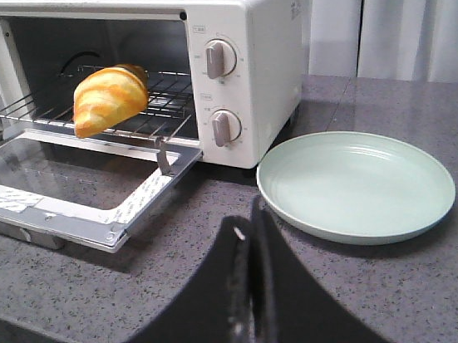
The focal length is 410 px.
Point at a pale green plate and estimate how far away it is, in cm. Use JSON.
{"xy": [347, 187], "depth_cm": 44.8}
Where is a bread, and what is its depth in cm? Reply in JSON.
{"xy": [111, 95], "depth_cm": 44.3}
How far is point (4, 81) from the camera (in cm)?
54.0
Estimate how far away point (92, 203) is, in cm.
45.4
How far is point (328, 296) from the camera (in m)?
0.074
